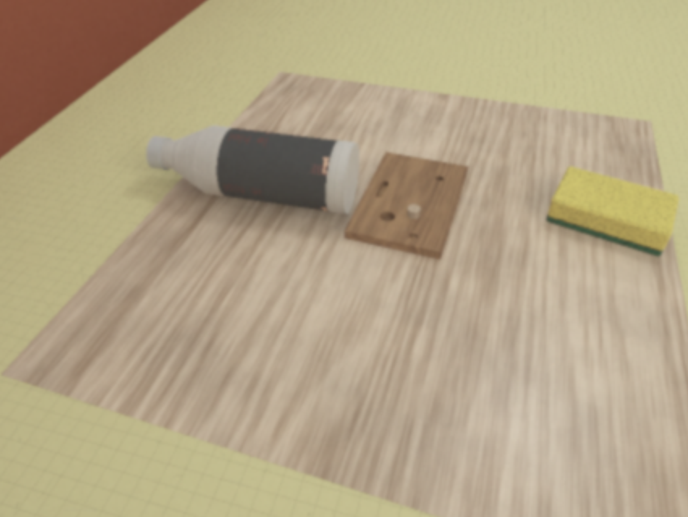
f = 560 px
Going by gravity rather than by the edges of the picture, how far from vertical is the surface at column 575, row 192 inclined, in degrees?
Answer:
90
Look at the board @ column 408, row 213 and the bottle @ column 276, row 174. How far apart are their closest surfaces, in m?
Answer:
0.005
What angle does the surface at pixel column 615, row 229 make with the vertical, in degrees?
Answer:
0
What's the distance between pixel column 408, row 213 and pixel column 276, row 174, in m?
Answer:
0.116
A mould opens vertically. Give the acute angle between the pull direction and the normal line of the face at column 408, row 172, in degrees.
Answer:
0
